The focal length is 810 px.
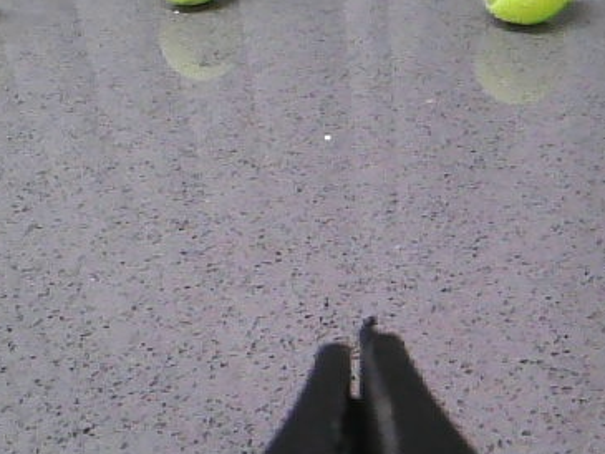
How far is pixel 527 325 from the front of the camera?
33.8cm

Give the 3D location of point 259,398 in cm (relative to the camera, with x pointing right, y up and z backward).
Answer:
(-1.6, -6.5, -32.0)

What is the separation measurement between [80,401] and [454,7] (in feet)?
1.395

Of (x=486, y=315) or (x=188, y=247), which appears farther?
(x=188, y=247)

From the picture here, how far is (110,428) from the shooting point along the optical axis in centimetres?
31.5

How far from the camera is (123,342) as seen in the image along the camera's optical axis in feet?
1.153

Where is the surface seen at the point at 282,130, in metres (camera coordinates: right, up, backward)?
(-0.012, 0.058, -0.485)

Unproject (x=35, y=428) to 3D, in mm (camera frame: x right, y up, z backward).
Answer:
(-99, -75, -319)

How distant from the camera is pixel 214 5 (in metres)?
0.654

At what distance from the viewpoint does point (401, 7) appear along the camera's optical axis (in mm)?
625

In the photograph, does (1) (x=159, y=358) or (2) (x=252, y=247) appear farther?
(2) (x=252, y=247)

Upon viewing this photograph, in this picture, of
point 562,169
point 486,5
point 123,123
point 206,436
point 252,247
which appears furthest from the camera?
point 486,5

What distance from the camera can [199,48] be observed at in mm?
588

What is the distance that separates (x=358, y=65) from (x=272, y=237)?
0.193m

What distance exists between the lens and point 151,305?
368 millimetres

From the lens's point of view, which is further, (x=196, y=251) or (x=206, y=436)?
(x=196, y=251)

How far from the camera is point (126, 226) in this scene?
418 mm

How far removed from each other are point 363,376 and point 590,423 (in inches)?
8.78

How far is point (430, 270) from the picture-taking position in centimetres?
37.1

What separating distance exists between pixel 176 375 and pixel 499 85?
289mm

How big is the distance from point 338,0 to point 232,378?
1.311 ft

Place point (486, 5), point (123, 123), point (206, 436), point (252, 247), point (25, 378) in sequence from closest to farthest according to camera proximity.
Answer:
point (206, 436), point (25, 378), point (252, 247), point (123, 123), point (486, 5)

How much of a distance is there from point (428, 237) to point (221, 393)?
12.8cm
